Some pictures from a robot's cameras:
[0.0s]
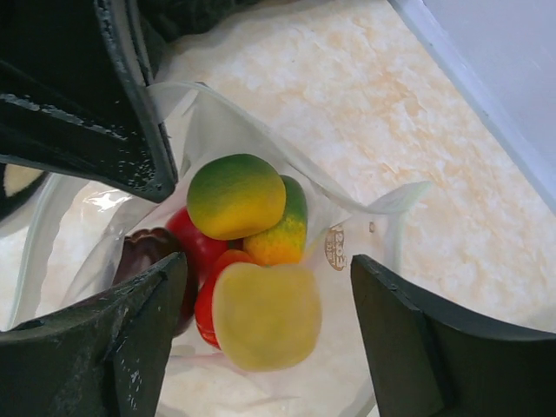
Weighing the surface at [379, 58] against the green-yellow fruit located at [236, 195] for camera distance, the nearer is the green-yellow fruit located at [236, 195].
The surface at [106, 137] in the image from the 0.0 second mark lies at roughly 115mm from the camera.
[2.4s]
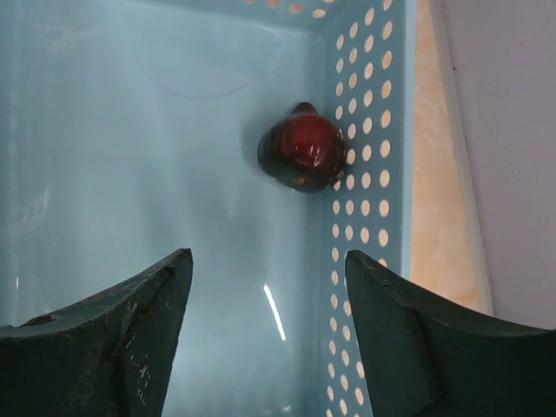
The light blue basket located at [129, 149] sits 199mm from the camera.
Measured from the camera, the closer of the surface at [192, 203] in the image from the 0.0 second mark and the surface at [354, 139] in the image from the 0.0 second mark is the surface at [192, 203] in the image from the 0.0 second mark.
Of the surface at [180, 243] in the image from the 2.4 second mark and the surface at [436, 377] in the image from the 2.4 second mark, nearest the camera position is the surface at [436, 377] in the image from the 2.4 second mark.
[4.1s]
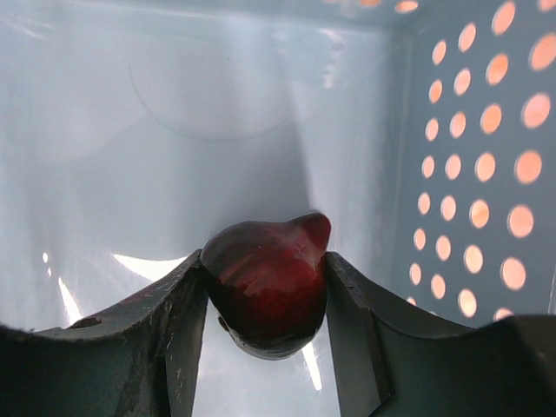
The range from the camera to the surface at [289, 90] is 147mm.
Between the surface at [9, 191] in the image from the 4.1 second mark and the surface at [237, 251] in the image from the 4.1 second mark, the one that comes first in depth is the surface at [237, 251] in the image from the 4.1 second mark.
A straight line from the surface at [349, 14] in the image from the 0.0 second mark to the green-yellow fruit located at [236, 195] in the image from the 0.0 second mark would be 382mm long.
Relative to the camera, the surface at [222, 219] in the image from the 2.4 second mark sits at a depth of 215mm.
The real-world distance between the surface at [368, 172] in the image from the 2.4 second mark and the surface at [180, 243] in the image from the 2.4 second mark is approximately 118mm.
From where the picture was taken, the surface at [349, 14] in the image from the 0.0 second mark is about 476mm away.
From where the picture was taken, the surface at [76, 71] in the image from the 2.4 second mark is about 190mm away.
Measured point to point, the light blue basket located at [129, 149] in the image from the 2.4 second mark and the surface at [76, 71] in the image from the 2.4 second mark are 51mm apart.
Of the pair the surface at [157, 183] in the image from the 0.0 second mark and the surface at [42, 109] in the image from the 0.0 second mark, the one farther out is the surface at [157, 183] in the image from the 0.0 second mark.
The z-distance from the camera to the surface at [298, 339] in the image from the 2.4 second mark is 232mm.
